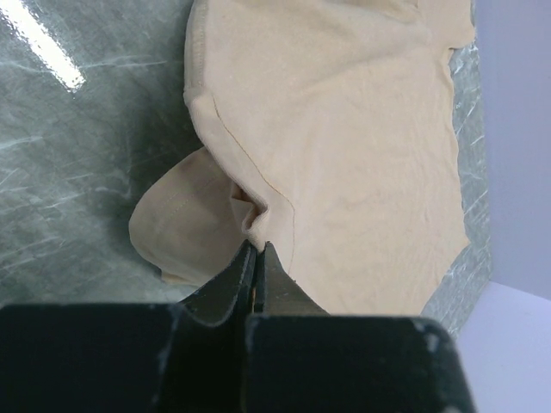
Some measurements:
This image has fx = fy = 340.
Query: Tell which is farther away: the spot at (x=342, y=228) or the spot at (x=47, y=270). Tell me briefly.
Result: It's the spot at (x=342, y=228).
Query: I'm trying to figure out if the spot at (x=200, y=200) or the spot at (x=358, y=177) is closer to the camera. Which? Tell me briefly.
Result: Should be the spot at (x=200, y=200).
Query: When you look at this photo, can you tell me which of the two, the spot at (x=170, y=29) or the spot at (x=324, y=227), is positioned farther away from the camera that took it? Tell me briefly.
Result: Farther: the spot at (x=324, y=227)
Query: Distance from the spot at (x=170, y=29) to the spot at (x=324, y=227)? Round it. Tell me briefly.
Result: I'd say 26 cm.
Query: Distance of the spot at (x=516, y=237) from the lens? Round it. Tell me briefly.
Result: Somewhere near 80 cm.
